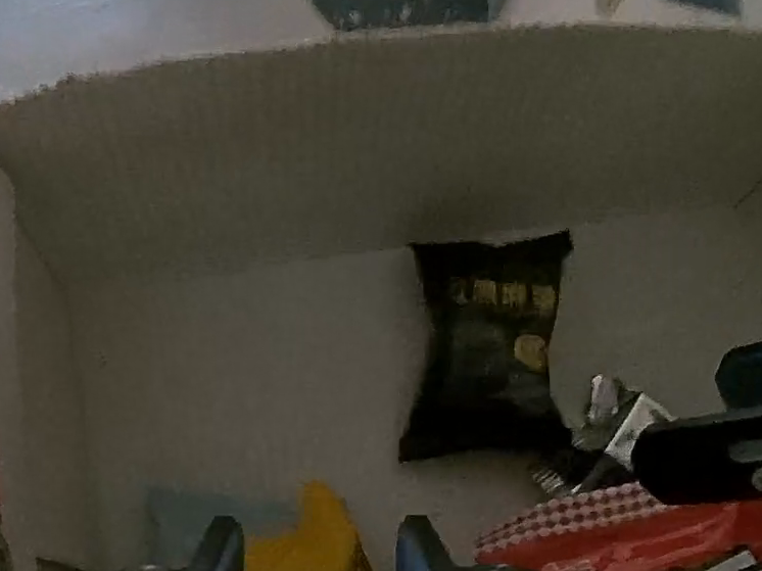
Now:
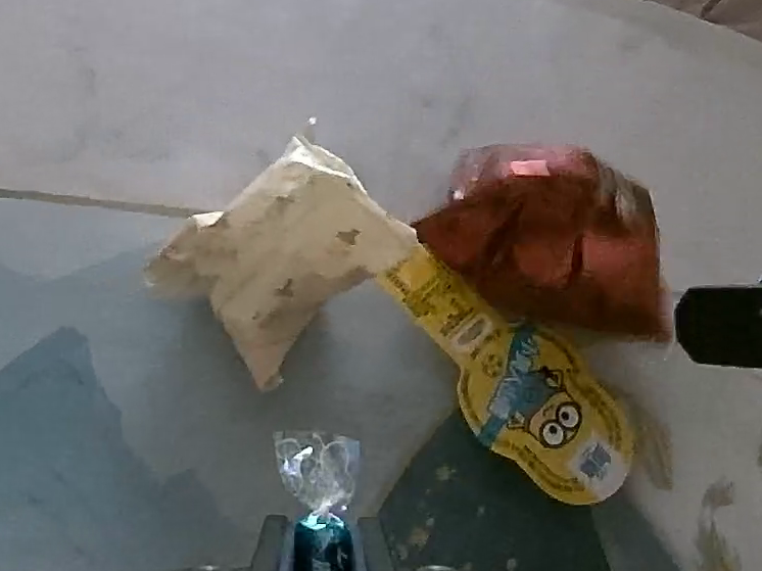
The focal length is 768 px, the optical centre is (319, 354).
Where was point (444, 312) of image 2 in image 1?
out of view
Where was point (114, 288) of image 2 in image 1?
out of view
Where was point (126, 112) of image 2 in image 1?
out of view
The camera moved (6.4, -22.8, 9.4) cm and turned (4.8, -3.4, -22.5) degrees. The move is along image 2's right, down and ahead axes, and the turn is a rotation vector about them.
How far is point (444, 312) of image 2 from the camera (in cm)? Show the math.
In image 1: out of view, so can't triangulate
Depth by eye ≈ 26.9 cm
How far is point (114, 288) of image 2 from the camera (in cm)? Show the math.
In image 1: out of view, so can't triangulate
Depth by eye ≈ 27.1 cm
